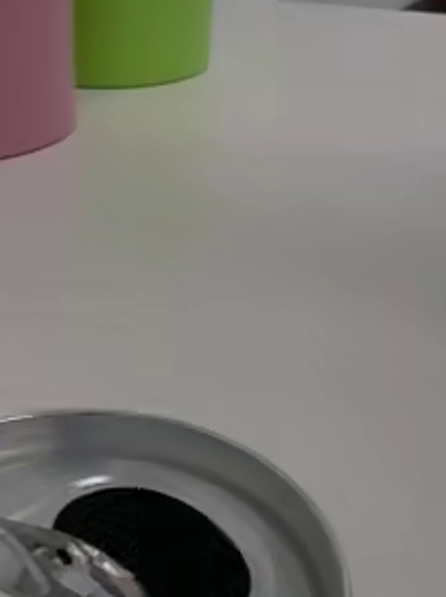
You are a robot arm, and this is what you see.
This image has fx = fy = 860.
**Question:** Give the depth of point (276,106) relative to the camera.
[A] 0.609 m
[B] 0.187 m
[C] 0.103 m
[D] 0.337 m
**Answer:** [A] 0.609 m

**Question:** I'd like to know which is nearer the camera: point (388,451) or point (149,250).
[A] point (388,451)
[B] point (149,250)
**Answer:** [A] point (388,451)

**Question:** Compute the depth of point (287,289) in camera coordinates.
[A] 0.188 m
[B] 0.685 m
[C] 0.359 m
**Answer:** [C] 0.359 m

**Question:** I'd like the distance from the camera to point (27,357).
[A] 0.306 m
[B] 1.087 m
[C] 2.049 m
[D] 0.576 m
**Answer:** [A] 0.306 m

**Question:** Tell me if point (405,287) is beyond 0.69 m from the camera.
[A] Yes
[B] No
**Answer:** [B] No

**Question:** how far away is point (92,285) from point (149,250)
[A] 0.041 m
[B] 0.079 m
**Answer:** [A] 0.041 m

